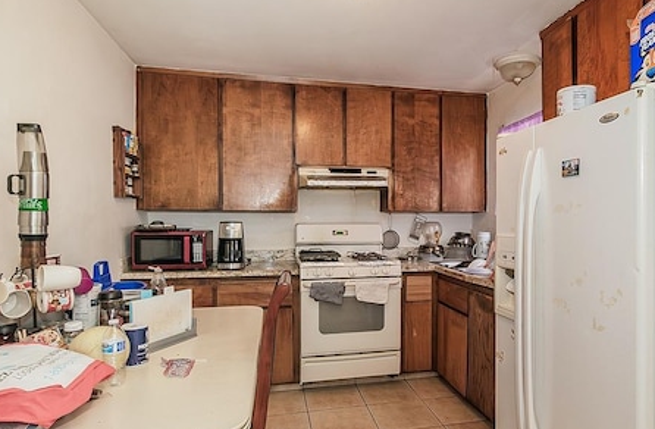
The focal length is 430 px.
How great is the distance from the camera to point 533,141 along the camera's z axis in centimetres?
165

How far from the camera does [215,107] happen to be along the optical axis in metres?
3.47

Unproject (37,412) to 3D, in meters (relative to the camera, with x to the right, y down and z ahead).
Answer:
(-0.58, 0.40, 0.93)

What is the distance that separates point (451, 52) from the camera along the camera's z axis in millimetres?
2832

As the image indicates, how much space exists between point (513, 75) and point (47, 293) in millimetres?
2918

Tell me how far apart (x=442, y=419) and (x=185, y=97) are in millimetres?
2942

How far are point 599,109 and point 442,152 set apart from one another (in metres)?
2.41

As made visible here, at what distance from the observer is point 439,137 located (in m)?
3.69

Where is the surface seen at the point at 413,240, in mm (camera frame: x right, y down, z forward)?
(808, 241, 3880)

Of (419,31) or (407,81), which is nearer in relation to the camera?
(419,31)

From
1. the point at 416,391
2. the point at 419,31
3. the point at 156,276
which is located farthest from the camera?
the point at 416,391

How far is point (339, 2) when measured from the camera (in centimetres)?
225

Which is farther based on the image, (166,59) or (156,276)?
(166,59)

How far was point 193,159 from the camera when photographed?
136 inches

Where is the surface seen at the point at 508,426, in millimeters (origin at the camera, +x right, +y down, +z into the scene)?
(826, 965, 1825)

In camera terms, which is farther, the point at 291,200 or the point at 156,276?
the point at 291,200

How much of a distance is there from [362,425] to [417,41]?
2426 mm

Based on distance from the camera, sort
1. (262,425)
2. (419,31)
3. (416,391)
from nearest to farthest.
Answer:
(262,425), (419,31), (416,391)

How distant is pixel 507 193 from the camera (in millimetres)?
1885

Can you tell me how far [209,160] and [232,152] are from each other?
7.4 inches

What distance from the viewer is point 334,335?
3.15m

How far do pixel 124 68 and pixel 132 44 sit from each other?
0.22 meters

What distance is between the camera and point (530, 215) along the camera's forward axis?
5.12 feet
